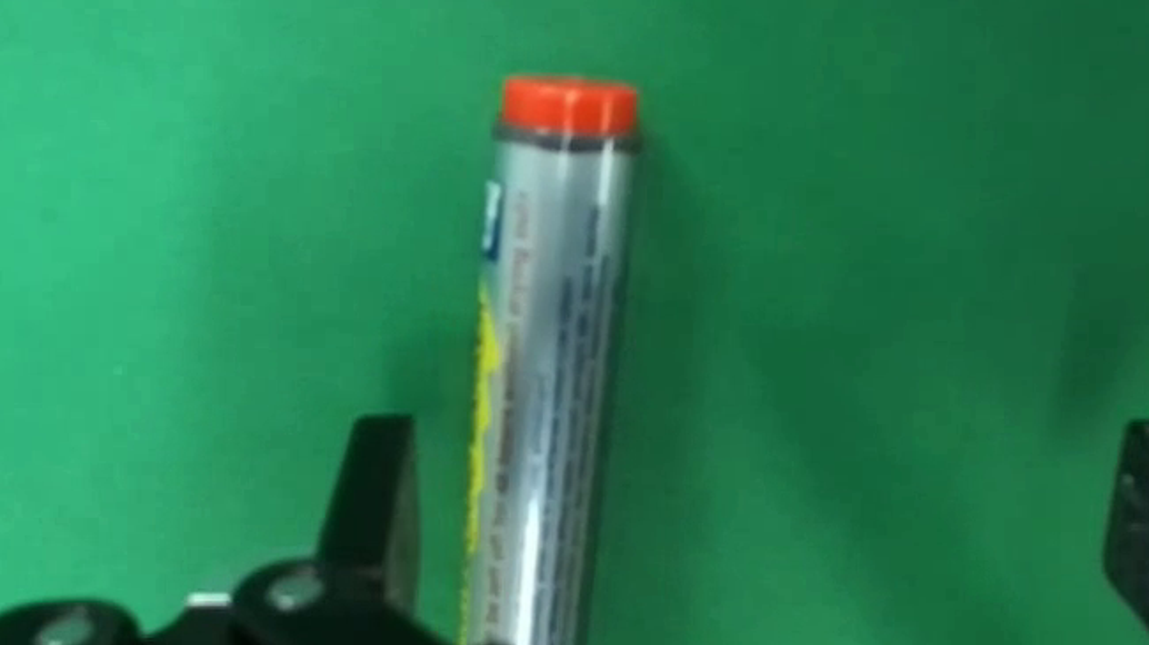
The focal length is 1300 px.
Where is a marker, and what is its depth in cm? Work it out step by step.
Pixel: (566, 140)
Edges: (477, 367), (607, 382)
Apparent span = √((607 - 477)² + (382 - 367)²) = 131 px
Real span ≈ 1.7 cm
Depth = focal length · real span / apparent span = 1300 · 1.7 / 131 = 16.9 cm
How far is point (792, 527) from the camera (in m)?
0.19
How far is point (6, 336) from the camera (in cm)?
17.4
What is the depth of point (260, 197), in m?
0.17
